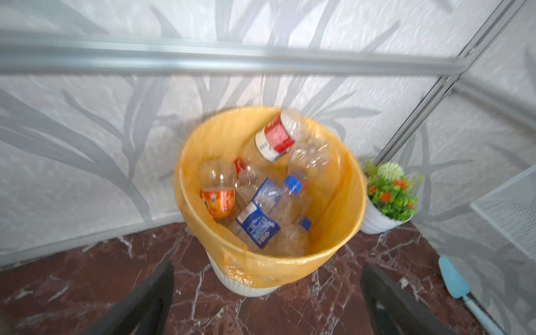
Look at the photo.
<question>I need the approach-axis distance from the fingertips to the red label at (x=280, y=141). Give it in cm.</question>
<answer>Around 25.3 cm to go.</answer>
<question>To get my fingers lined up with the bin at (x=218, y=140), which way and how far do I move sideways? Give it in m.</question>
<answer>Best guess: 0.084 m to the left.</answer>
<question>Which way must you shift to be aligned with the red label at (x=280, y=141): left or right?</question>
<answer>Hmm, right.</answer>
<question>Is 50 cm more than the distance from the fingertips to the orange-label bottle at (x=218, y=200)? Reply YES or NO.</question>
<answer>YES</answer>
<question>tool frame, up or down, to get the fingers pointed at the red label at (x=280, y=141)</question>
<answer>In the gripper's frame, pointing straight at the red label at (x=280, y=141) requires the gripper to move down.</answer>
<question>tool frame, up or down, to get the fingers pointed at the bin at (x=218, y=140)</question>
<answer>In the gripper's frame, the vertical direction toward the bin at (x=218, y=140) is down.</answer>
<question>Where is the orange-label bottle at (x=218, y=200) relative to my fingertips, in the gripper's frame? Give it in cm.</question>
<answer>Go 7.7 cm to the left, 9.9 cm down and 19.5 cm forward.</answer>
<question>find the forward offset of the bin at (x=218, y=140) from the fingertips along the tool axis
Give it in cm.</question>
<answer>Around 26.9 cm forward.</answer>
